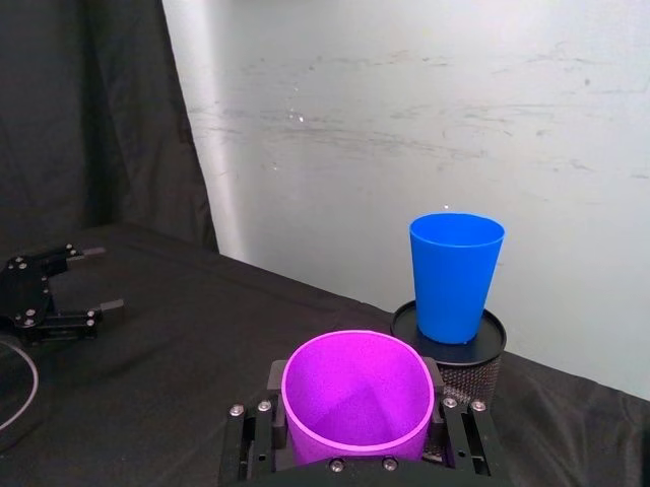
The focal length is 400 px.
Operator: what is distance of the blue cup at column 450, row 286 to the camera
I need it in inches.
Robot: roughly 10.3 inches
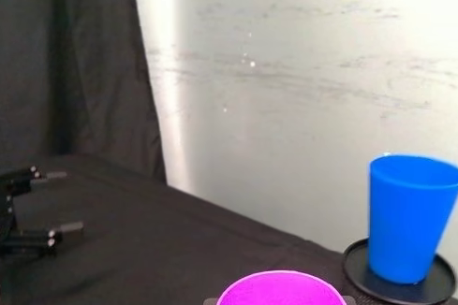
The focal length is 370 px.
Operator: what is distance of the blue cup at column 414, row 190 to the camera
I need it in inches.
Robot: roughly 9.0 inches
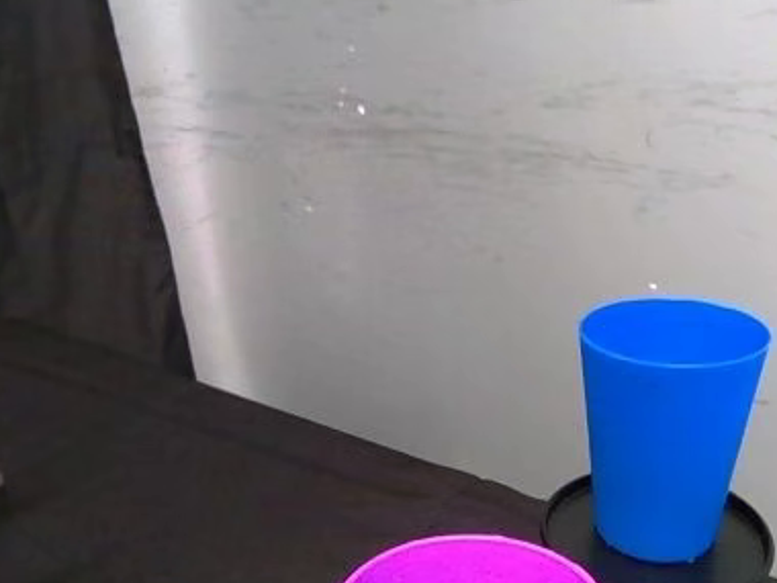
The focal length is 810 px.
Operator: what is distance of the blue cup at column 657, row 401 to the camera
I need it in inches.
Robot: roughly 10.0 inches
